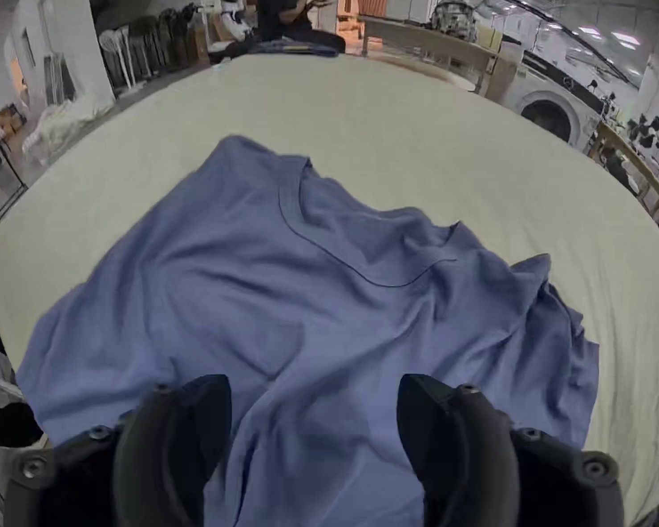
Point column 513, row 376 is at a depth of 169 millimeters.
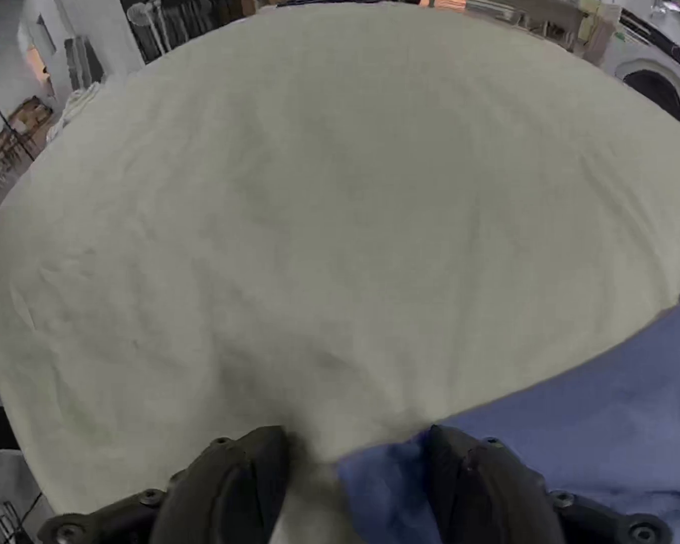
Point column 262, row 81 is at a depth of 255 millimeters.
